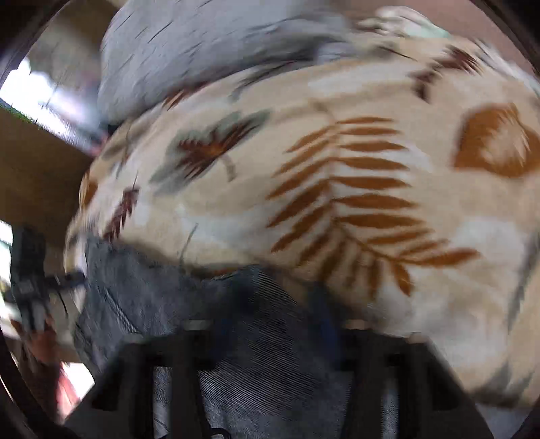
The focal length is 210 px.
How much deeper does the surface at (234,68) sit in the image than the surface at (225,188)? 0.044 metres
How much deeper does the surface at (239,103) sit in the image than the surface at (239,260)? 0.069 metres
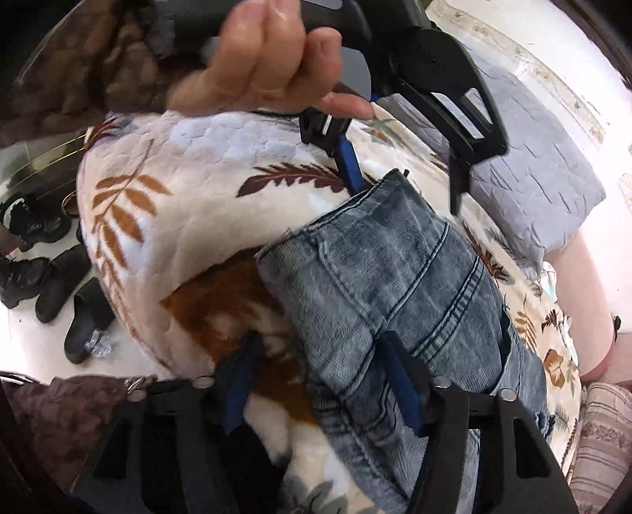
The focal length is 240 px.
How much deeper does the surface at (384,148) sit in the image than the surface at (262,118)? 0.084 metres
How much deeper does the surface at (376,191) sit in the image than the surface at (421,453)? 0.071 metres
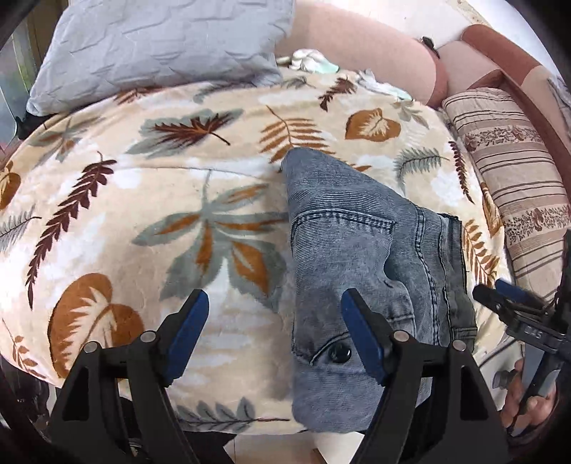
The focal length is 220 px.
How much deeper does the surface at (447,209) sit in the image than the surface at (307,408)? 0.174 metres
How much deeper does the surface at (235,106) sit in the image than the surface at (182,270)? 0.125 metres
